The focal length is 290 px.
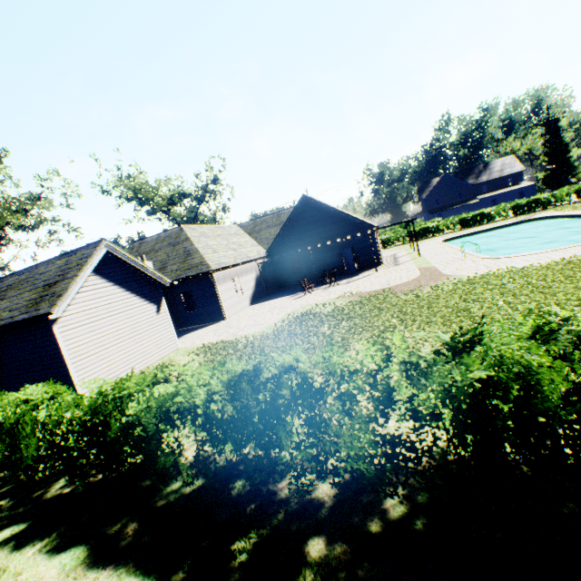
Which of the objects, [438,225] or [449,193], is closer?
[438,225]

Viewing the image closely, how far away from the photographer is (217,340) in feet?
47.3

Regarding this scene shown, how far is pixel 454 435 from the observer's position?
143 inches

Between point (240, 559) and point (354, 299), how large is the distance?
1294 centimetres

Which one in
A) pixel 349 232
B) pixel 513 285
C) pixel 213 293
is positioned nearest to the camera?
pixel 513 285

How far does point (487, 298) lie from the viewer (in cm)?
1003

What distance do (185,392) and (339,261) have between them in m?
23.3

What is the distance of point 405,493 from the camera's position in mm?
3709

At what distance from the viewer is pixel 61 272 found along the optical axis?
11375mm

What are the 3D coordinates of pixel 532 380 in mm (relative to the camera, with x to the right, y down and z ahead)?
(2357, 880, 2830)

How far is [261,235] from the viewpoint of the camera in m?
30.8

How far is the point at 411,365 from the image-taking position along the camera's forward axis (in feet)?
11.2

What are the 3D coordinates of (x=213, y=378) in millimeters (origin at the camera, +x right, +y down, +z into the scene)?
(-1266, 1445, 4793)

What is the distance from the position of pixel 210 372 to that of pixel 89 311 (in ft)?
29.4

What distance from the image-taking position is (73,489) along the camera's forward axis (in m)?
5.52

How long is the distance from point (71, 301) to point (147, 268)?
11.4 ft

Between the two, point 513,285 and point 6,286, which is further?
point 6,286

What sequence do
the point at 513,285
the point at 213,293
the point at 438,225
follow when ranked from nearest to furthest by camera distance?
1. the point at 513,285
2. the point at 213,293
3. the point at 438,225

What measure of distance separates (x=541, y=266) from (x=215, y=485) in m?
14.2

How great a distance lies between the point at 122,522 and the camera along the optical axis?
4387 millimetres

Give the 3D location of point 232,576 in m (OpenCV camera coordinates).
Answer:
(-0.64, 3.16, 3.21)

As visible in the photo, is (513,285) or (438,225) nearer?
(513,285)

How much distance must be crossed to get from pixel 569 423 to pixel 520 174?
274ft
